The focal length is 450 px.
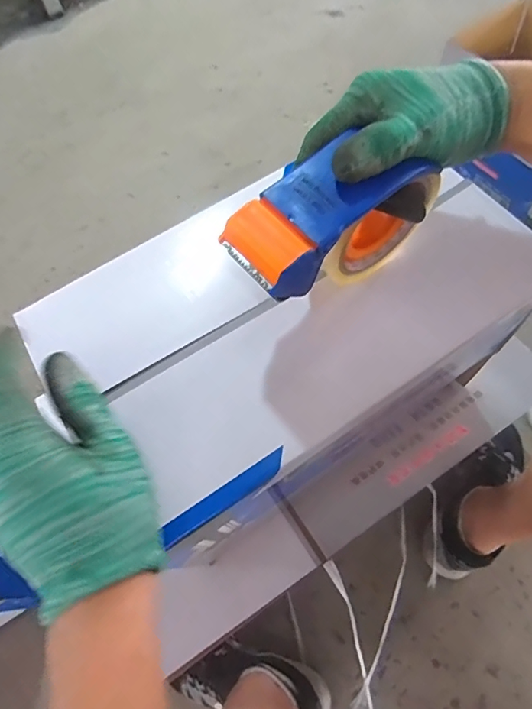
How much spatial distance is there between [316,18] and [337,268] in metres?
1.518

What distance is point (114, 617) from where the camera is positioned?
219 millimetres

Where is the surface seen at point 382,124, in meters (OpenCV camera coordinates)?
(0.069, -0.135, 0.268)

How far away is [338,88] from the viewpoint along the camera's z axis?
128.5 centimetres

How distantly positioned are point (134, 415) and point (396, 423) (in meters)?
0.399

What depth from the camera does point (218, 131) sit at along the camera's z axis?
4.170 feet

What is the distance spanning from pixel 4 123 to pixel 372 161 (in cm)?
146.3

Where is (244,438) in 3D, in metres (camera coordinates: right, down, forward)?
(-0.016, 0.061, 0.331)

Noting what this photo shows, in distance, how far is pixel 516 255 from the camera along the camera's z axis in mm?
375

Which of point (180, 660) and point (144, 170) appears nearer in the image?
point (180, 660)

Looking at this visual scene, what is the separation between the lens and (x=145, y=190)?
119.2cm

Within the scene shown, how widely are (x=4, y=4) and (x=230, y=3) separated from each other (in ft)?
2.550

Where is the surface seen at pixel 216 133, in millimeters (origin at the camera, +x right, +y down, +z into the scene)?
(-137, -617, 1268)

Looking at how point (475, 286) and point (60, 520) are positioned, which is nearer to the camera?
point (60, 520)

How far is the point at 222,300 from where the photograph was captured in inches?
16.68

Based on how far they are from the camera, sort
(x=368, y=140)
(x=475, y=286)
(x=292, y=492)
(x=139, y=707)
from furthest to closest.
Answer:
(x=292, y=492), (x=475, y=286), (x=368, y=140), (x=139, y=707)

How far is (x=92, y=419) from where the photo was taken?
24.5 centimetres

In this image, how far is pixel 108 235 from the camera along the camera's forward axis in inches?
44.61

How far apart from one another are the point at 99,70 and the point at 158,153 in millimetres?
427

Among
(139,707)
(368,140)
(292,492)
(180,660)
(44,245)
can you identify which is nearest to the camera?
(139,707)

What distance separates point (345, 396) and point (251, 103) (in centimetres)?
124.2

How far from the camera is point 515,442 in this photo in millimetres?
784
